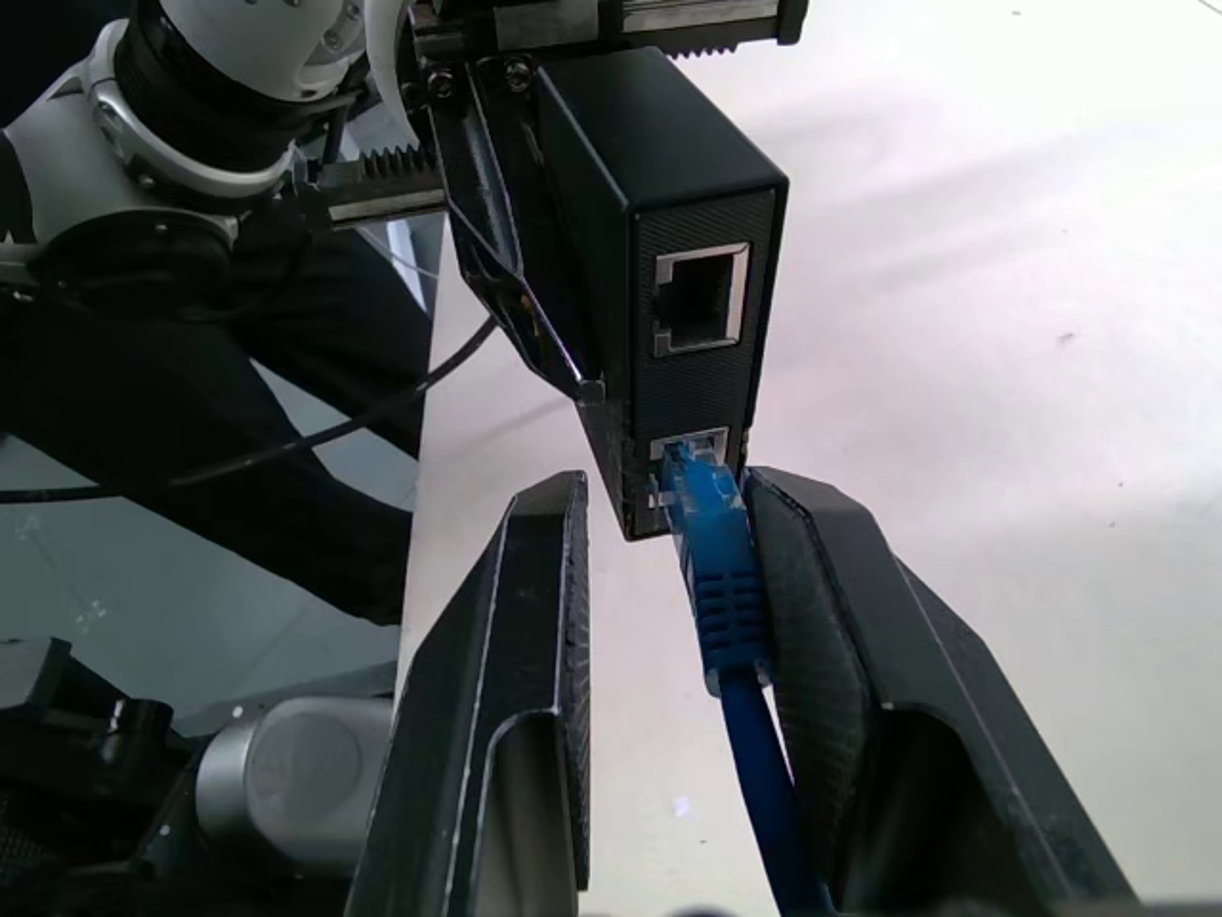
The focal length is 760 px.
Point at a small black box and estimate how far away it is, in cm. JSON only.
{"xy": [673, 205], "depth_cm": 8.3}
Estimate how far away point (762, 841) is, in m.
0.07
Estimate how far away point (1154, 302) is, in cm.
23.5
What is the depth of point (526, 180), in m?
0.10
